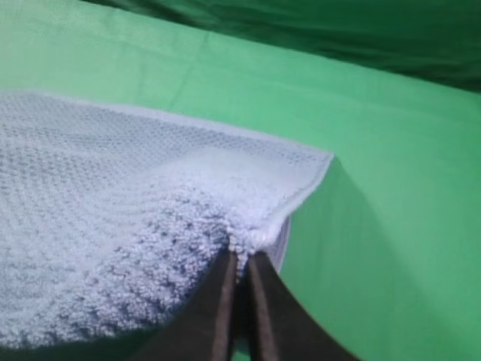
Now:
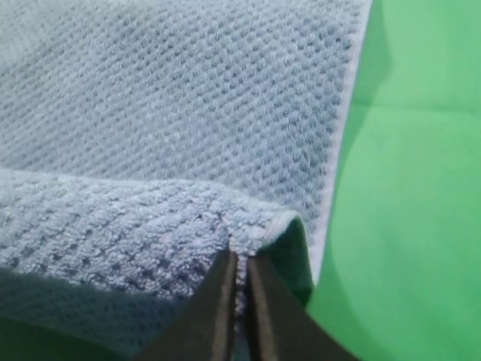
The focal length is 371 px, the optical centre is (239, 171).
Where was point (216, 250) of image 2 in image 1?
moved
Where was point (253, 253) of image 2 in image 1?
moved
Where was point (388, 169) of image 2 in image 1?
out of view
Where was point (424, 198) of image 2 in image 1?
out of view
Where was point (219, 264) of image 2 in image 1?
on the gripper
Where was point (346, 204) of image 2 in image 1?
out of view
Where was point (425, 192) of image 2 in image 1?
out of view
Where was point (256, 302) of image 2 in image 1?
on the gripper
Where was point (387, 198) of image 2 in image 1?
out of view
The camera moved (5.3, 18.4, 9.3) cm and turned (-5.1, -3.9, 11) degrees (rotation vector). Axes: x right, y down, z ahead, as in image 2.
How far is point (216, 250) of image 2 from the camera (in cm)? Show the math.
Same point in image 1: it moved, so can't triangulate
Estimated depth: about 11.8 cm
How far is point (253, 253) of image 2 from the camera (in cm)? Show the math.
Same point in image 1: it moved, so can't triangulate
Estimated depth: about 11.0 cm
